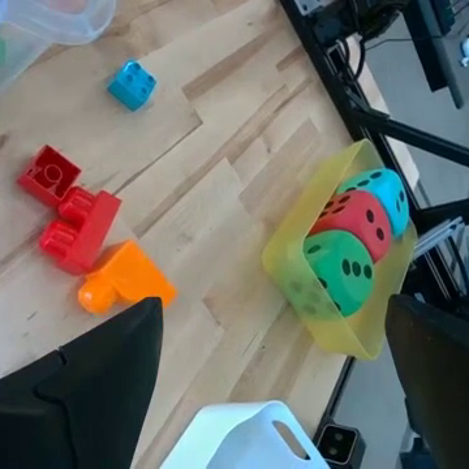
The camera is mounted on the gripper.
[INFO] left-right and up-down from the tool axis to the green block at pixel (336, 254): Right: 95 millimeters / down: 121 millimeters.
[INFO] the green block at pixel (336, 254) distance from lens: 468 millimeters.
